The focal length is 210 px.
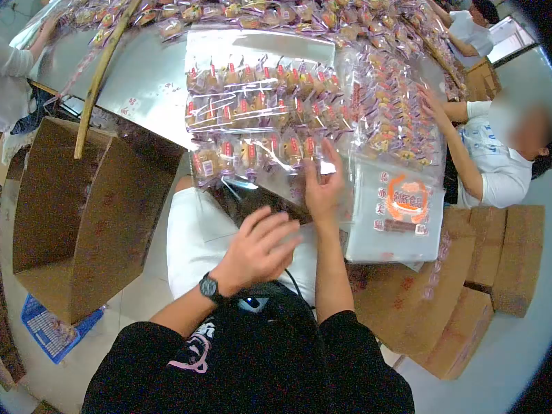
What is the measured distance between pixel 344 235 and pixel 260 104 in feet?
1.10

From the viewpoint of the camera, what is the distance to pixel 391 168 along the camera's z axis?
498 millimetres

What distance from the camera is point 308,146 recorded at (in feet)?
1.31

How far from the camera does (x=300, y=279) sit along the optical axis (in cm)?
50.6

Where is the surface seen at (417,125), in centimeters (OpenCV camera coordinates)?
(39.9, -22.0, 46.1)

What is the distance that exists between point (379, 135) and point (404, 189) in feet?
0.60

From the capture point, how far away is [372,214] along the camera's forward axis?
48.6 centimetres

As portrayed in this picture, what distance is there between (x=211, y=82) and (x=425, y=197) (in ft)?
2.12

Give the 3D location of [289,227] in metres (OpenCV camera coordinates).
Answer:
(0.021, 0.031, 0.316)

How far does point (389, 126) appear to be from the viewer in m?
0.45

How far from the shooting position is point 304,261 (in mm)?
542

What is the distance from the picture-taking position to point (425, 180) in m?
0.53

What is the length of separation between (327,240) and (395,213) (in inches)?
10.61

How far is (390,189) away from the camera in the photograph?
0.50m

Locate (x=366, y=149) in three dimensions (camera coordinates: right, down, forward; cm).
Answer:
(23.2, -14.4, 49.4)

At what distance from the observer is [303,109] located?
0.39 metres

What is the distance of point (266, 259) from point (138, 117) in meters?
0.40

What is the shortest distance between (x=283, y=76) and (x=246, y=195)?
0.871 ft
